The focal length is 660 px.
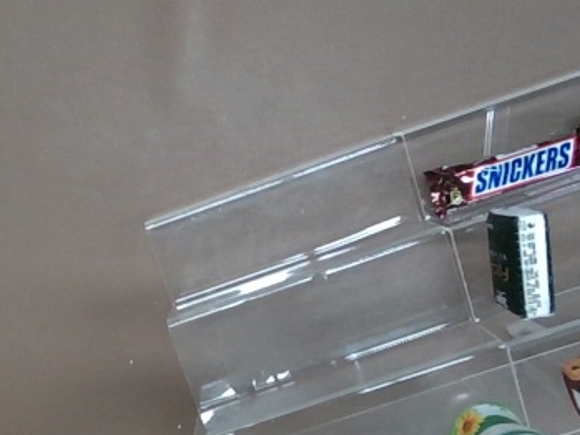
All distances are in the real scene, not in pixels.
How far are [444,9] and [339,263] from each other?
225 millimetres

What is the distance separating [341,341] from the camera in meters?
0.585

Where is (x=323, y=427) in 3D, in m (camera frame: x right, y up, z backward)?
(0.028, -0.178, -0.553)

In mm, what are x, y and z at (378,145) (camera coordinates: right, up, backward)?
(73, 60, -574)

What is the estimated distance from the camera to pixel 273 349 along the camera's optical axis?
0.580 meters

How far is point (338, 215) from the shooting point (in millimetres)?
577

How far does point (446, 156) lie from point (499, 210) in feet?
0.254

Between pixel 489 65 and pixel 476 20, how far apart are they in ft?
0.124

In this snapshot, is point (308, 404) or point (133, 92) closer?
point (308, 404)

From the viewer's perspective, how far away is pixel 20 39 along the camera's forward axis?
0.554m

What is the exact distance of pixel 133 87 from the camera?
0.561 meters

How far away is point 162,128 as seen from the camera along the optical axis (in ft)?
1.853

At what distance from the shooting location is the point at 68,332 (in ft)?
1.878

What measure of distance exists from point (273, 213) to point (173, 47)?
16.3 centimetres

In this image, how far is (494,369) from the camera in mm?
482

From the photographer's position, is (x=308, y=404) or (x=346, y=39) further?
(x=346, y=39)

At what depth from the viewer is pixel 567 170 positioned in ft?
1.725

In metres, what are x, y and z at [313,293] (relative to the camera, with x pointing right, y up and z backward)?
(0.020, -0.066, -0.579)

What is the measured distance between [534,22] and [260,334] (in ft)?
1.128

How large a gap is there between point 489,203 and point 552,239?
0.078 meters
